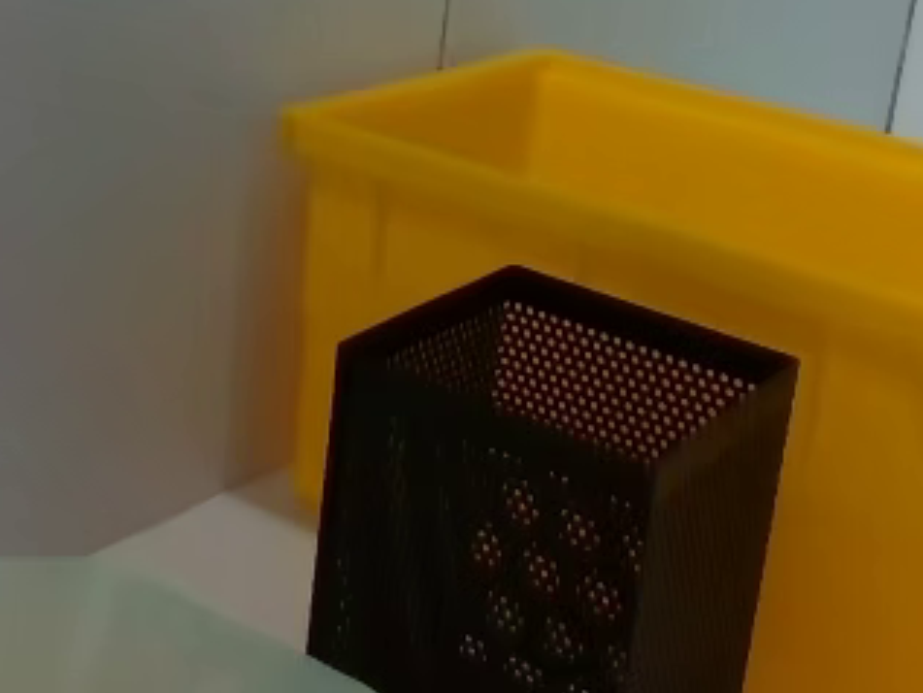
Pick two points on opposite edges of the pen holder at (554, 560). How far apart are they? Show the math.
Real span ≈ 9.4 cm
Edge pixels: (327, 499), (760, 573)
Apparent span = √((760 − 327)² + (573 − 499)²) = 439 px
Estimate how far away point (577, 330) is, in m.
0.401
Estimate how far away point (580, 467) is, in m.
0.328
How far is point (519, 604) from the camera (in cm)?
34.0
